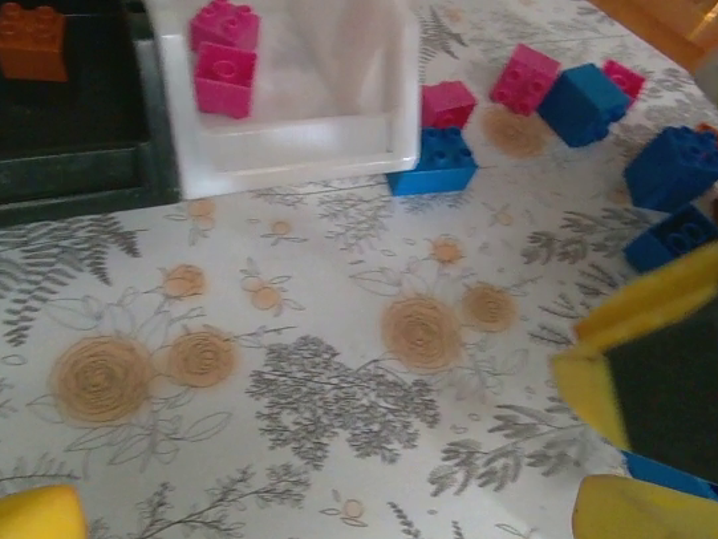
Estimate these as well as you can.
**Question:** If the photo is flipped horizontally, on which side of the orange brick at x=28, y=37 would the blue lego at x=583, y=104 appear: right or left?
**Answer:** Left.

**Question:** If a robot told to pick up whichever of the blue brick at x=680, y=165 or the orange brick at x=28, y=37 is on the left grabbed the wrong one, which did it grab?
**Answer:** The blue brick.

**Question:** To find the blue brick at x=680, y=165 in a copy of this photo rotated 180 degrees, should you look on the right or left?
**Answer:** Left.

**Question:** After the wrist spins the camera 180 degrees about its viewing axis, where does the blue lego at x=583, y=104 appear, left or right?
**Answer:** Left.

